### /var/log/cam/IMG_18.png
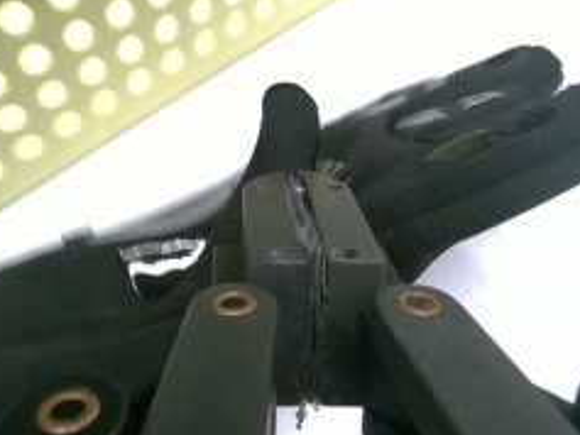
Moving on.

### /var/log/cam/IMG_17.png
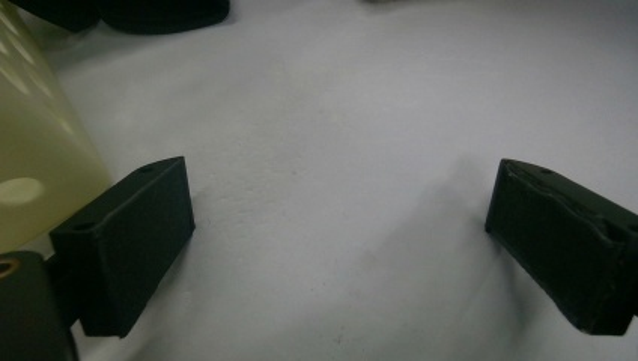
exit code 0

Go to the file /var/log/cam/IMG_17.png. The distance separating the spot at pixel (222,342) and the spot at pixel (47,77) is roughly 10.2 cm.
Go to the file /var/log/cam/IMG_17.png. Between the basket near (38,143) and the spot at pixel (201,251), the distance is 4.7 cm.
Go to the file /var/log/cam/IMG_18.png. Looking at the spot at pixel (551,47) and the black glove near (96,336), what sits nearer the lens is the black glove near (96,336).
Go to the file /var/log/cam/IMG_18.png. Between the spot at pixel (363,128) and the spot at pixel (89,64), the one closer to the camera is the spot at pixel (89,64).
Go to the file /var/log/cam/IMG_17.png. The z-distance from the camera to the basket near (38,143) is 7.4 cm.
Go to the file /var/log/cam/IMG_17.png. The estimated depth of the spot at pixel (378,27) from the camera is 13.4 cm.
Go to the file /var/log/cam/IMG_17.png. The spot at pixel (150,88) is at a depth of 11.9 cm.
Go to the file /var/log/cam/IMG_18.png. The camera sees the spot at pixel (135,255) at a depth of 17.5 cm.
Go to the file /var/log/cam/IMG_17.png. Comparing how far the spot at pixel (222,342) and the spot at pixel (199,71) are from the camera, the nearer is the spot at pixel (222,342).
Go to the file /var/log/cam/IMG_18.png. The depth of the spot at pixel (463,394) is 5.8 cm.
